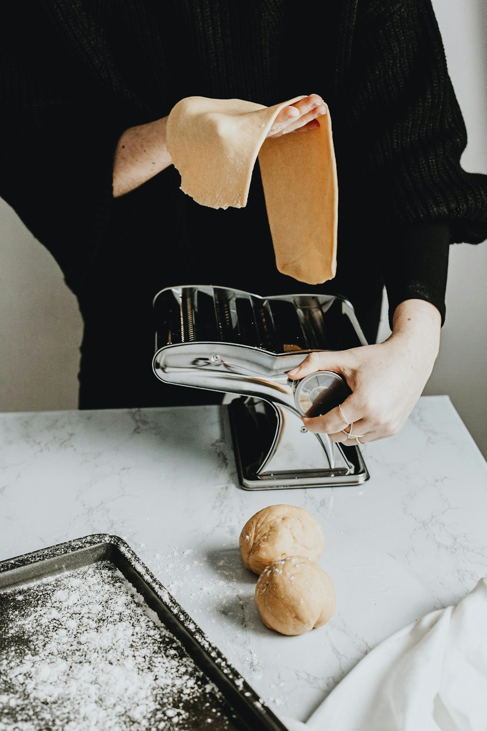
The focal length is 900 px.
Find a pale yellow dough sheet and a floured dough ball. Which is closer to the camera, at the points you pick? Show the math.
Pale yellow dough sheet: pixel (283, 168), depth ≈ 83.1 cm
Floured dough ball: pixel (279, 536), depth ≈ 75.5 cm
Compare the depths: 75.5 < 83.1
Closer: floured dough ball
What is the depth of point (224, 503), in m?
0.857
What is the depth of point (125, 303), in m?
1.018
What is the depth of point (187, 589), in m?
0.757
